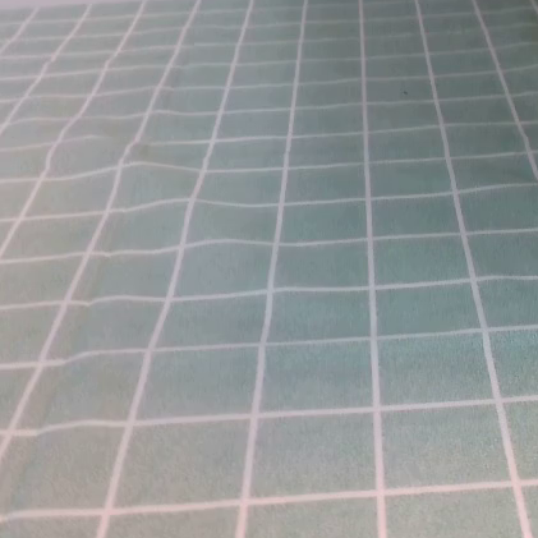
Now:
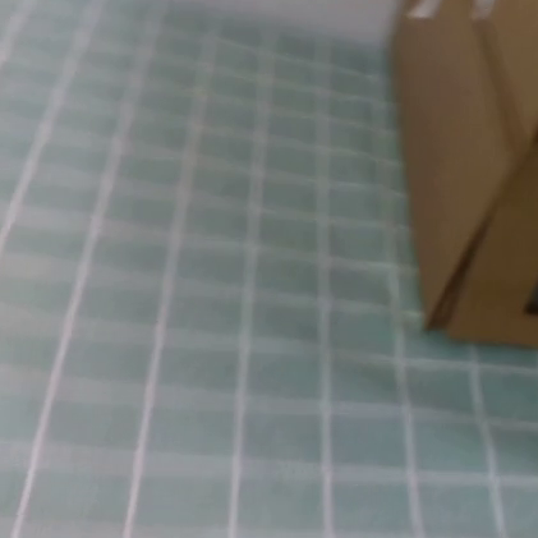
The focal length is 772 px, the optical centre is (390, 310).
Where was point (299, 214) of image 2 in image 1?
[483, 95]
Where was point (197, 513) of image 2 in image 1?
[442, 320]
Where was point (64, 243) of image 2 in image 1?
[265, 150]
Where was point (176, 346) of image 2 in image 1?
[387, 203]
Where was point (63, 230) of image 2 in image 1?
[262, 142]
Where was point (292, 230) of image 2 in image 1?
[479, 108]
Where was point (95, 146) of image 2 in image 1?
[279, 86]
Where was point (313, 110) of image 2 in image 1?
[476, 28]
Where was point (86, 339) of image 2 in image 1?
[299, 209]
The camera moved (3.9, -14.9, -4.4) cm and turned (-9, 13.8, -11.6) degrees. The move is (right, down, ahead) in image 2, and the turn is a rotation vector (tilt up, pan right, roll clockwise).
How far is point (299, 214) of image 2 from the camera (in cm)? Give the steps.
In image 1: (483, 95)
Lens distortion: small
Corrected for the turn = (483, 95) rotated by (9, -13.8, 11.6) degrees = (353, -35)
Disparity in y = -35 - 214 = -249 px
Pixels from centre = -35 - 310 = -345 px
Depth = (focal length × move down - pixels from centre × move ahead) / disparity = (772 × (-14.9) - (-345) × (-4.4)) / (-249) = (-11502.8 - 1518) / (-249) = -13020.8 / (-249) = 52.3 cm
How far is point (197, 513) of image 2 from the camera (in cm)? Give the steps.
In image 1: (442, 320)
Lens distortion: small
Corrected for the turn = (442, 320) rotated by (9, -13.8, 11.6) degrees = (265, 189)
Disparity in y = 189 - 513 = -324 px
Pixels from centre = 189 - 310 = -121 px
Depth = (focal length × move down - pixels from centre × move ahead) / disparity = (772 × (-14.9) - (-121) × (-4.4)) / (-324) = (-11502.8 - 532.4) / (-324) = -12035.2 / (-324) = 37.1 cm
